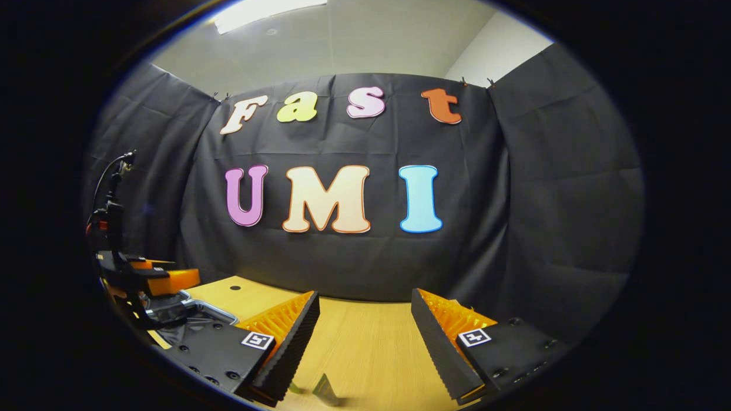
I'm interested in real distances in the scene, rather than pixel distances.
how far apart pixel (x=242, y=167) and pixel (x=423, y=171)
87.1 centimeters
Depth of pixel (x=423, y=171) from the viewer?
75.8 centimeters
How far does the camera sit from pixel (x=221, y=164)?
79.8 centimeters
Guess how far pixel (x=475, y=246) is from the lens.
70.8 centimeters
How far away from the viewer does pixel (x=228, y=114) sit?
86.3 centimeters
